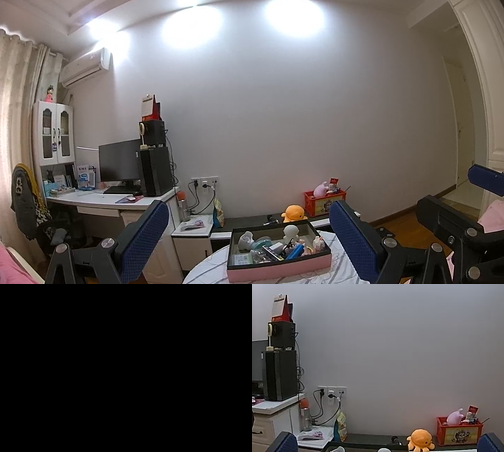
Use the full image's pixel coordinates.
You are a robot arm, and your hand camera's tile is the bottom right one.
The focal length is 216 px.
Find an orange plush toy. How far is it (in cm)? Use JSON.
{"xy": [420, 440], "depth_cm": 137.7}
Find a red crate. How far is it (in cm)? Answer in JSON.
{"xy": [458, 434], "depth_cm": 143.5}
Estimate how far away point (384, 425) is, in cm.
168.3
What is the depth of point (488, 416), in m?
1.620
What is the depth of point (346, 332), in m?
1.647
